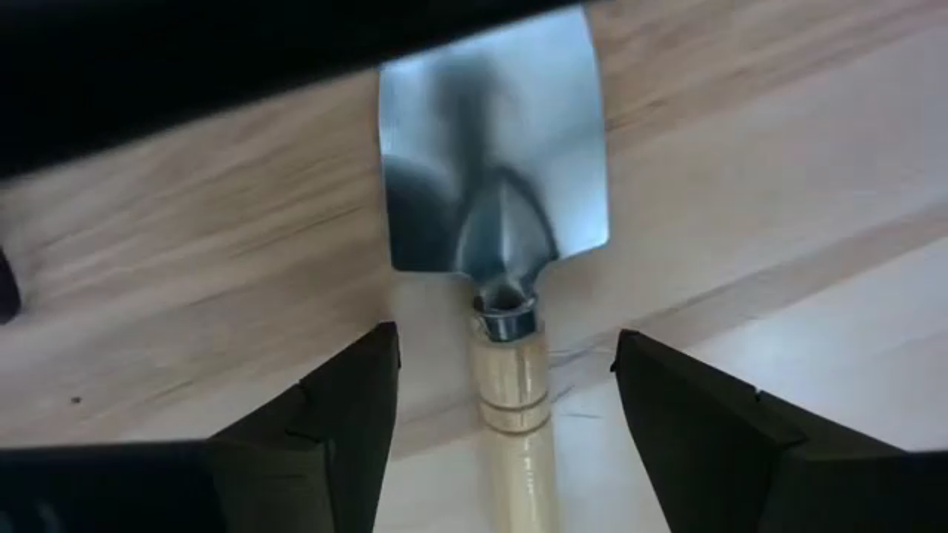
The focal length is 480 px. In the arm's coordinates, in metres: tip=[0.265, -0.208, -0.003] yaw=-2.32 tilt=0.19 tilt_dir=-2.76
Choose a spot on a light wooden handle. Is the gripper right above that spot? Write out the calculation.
Light wooden handle: pixel (513, 430)
Spot straight below the gripper: (514, 339)
Offset right in the picture ≈ 0.000 m
Offset up in the picture ≈ -0.028 m
Picture right, in the arm's axes = (cos(yaw), sin(yaw)) = (cos(-2.32), sin(-2.32)) = (-0.681, -0.732)
Picture up, in the arm's axes = (-sin(yaw), cos(yaw)) = (0.732, -0.681)
Move = offset right × picture right + offset up × picture up = 0.000 × (-0.681, -0.732) + (-0.028) × (0.732, -0.681) = (-0.020, 0.019) m
Target = tip + move = (0.265, -0.208) + (-0.020, 0.019) = (0.245, -0.189) m
Length of the move = √((-0.020)² + 0.019²) = 0.028 m
Lined up (within 0.02 m)? 0.028 ≥ 0.02, so no
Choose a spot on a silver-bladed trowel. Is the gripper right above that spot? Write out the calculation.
Silver-bladed trowel: pixel (496, 163)
Spot straight below the gripper: (514, 339)
Offset right in the picture ≈ -0.003 m
Offset up in the picture ≈ 0.041 m
Picture right, in the arm's axes = (cos(yaw), sin(yaw)) = (cos(-2.32), sin(-2.32)) = (-0.681, -0.732)
Picture up, in the arm's axes = (-sin(yaw), cos(yaw)) = (0.732, -0.681)
Move = offset right × picture right + offset up × picture up = -0.003 × (-0.681, -0.732) + 0.041 × (0.732, -0.681) = (0.032, -0.026) m
Target = tip + move = (0.265, -0.208) + (0.032, -0.026) = (0.297, -0.234) m
Length of the move = √(0.032² + (-0.026)²) = 0.041 m
Lined up (within 0.02 m)? 0.041 ≥ 0.02, so no
